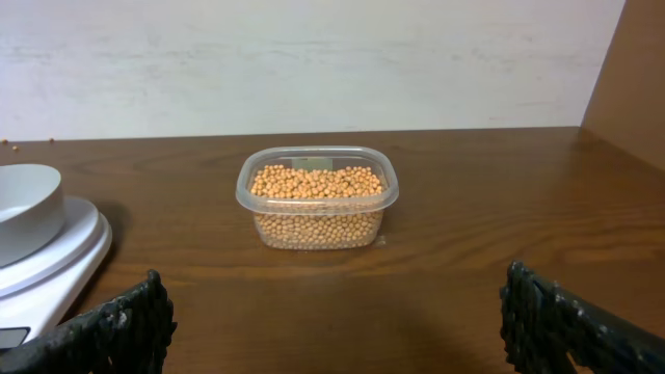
Relative to the end effector, the bowl @ 31,190 falls on the left.
Straight-line range from the fingertips to the white scale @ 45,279: 31.2 cm.
The approach depth from the fingertips to the bowl @ 31,190 is about 22.5 cm.
